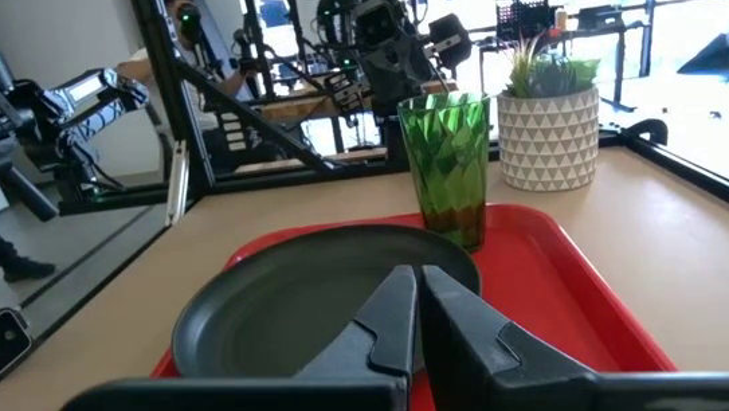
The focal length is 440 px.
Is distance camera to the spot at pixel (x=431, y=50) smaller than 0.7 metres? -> yep
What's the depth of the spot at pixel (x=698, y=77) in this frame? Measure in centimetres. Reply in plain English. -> Relative to the camera, the spot at pixel (x=698, y=77) sits at a depth of 486 centimetres.
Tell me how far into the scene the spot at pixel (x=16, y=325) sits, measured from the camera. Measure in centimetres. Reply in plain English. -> The distance between the lens and the spot at pixel (x=16, y=325) is 41 centimetres.
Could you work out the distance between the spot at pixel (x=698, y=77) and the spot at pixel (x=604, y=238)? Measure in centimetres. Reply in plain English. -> Measured point to point, the spot at pixel (x=698, y=77) and the spot at pixel (x=604, y=238) are 587 centimetres apart.
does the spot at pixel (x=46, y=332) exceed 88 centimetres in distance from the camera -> nope
